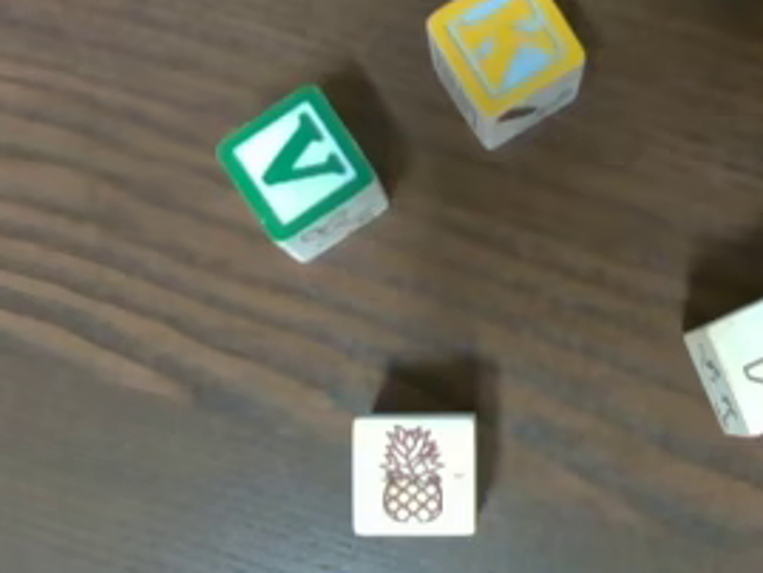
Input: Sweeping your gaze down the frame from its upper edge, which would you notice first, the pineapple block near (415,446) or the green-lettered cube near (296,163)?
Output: the green-lettered cube
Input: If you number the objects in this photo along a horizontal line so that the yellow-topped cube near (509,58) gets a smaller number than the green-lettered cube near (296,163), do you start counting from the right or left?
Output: right
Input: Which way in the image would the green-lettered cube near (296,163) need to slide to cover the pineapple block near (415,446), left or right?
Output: right
